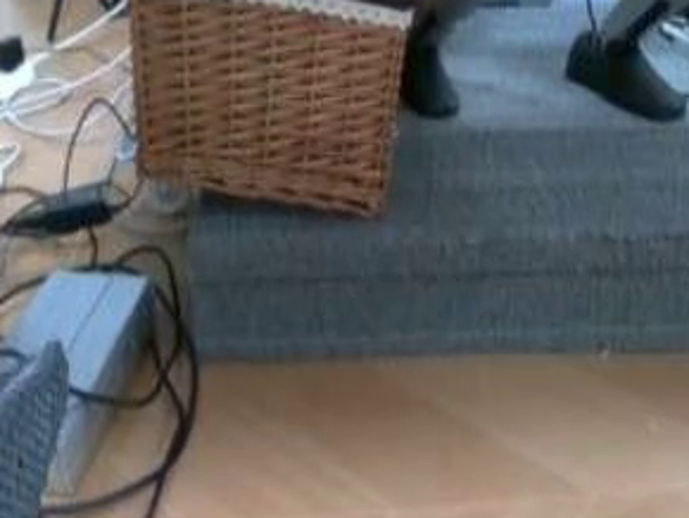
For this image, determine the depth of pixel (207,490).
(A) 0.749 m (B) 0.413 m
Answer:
(A)
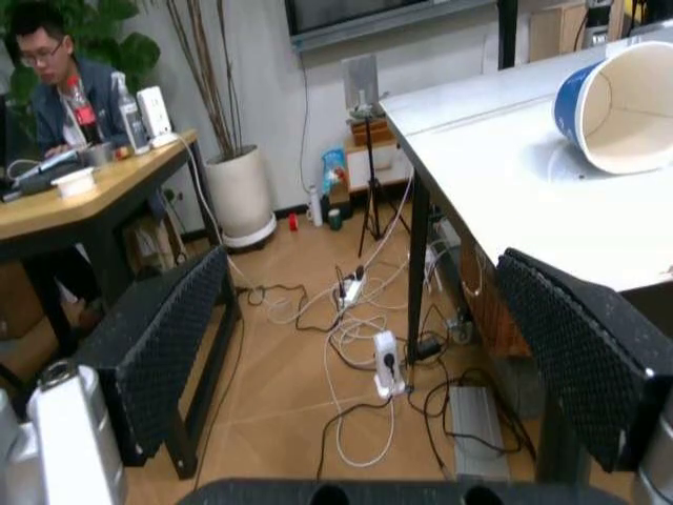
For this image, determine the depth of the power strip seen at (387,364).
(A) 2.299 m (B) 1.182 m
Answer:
(B)
